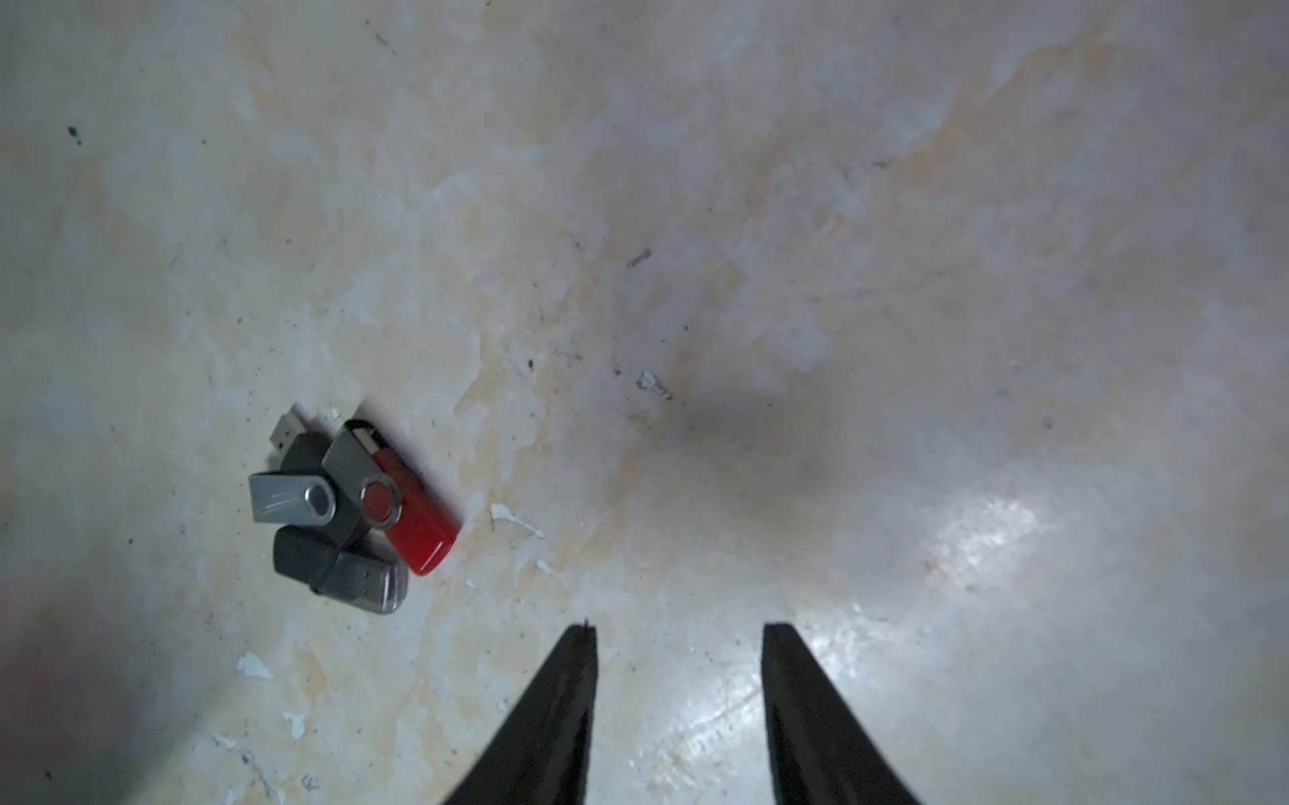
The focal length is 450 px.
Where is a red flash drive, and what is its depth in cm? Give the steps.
Location: (364, 465)
Edge pixels: (337, 436), (444, 557)
Span in the image = sqrt((444 - 337)**2 + (557 - 436)**2) = 162 px
True span ~ 5.4 cm
Distance from the camera = focal length * true span / span in the image = 450 * 5.4 / 162 = 15.0 cm
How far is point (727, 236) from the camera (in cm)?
12.3
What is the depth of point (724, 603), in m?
0.131
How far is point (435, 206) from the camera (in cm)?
14.8
